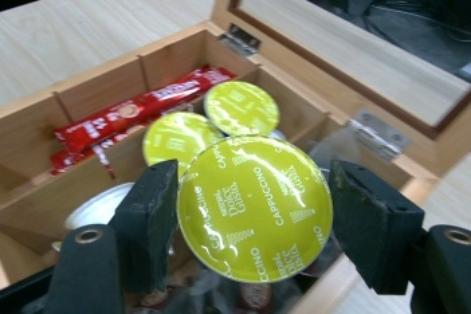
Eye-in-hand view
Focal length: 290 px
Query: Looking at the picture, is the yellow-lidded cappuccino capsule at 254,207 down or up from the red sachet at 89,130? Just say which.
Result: down
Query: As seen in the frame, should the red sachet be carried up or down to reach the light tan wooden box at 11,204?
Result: down
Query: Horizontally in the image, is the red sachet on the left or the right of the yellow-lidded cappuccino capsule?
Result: left
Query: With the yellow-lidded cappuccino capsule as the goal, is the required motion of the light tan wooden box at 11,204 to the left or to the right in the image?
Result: right
